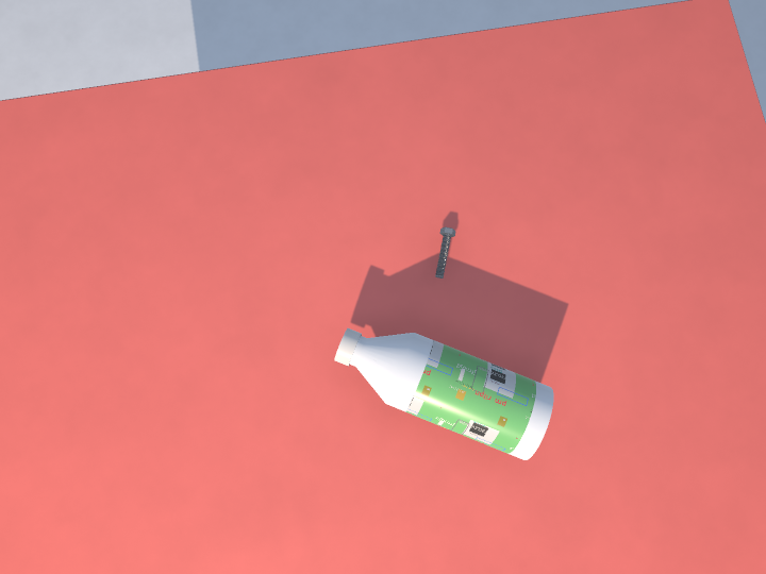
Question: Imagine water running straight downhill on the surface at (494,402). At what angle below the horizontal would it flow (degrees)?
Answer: 2

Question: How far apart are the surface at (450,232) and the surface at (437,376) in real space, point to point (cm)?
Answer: 14.5

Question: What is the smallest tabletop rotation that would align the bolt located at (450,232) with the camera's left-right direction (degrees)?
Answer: 78

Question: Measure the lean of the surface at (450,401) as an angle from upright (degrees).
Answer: 70

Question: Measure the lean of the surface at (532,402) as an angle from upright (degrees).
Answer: 67

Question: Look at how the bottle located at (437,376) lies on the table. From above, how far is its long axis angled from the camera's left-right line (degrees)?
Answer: 22

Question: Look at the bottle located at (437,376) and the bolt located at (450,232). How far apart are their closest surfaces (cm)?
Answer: 6.2

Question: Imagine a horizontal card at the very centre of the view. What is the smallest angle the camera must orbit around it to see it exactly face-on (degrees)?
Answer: 10

